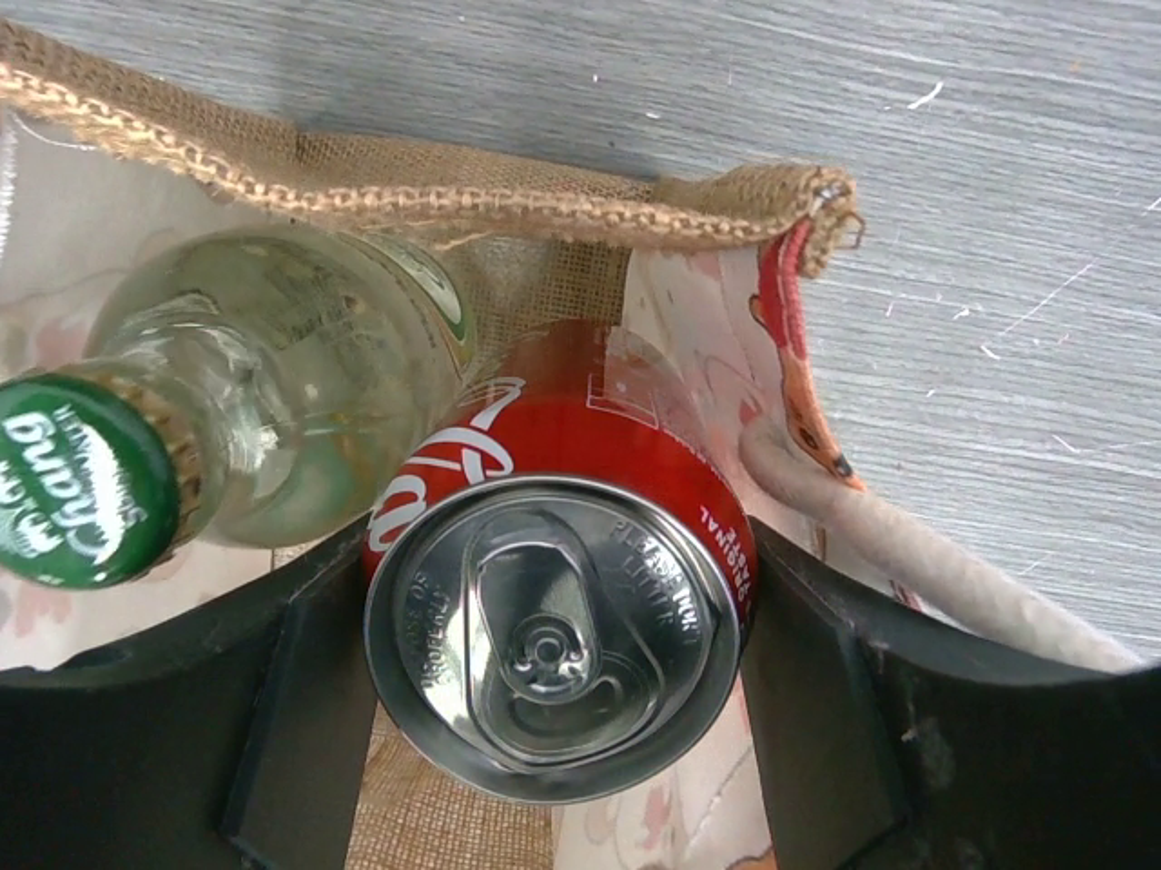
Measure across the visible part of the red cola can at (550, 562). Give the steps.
Real size ≈ 6.0 cm
Edges: (426, 438), (710, 722)
Size in the image = sqrt((710 - 426)^2 + (722 - 438)^2) = 402 px
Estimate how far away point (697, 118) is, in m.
0.23
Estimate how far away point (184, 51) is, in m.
0.22
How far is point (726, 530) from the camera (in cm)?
10.6
